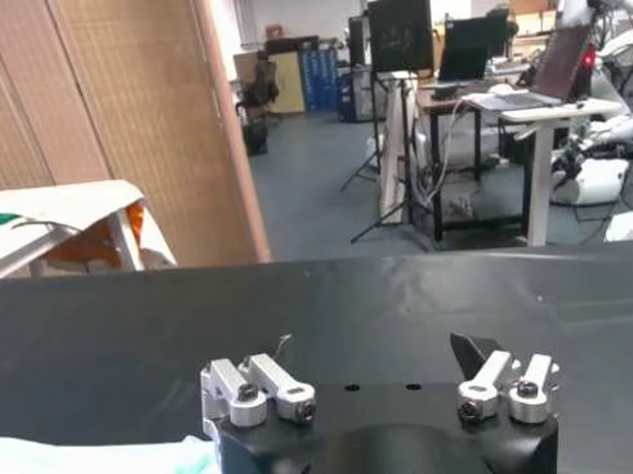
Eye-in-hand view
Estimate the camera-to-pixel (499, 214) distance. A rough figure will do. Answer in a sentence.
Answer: Seen from the camera, pixel (499, 214) lies at a depth of 2.6 meters.
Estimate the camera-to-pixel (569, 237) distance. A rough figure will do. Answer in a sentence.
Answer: Seen from the camera, pixel (569, 237) lies at a depth of 2.2 meters.
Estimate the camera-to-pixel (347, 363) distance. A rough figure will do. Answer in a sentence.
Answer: Seen from the camera, pixel (347, 363) lies at a depth of 0.4 meters.
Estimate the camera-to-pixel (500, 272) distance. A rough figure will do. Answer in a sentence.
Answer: Seen from the camera, pixel (500, 272) lies at a depth of 0.5 meters.
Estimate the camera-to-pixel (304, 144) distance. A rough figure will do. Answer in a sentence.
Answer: Seen from the camera, pixel (304, 144) lies at a depth of 5.2 meters.
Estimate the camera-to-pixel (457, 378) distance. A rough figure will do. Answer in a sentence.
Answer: Seen from the camera, pixel (457, 378) lies at a depth of 0.4 meters.
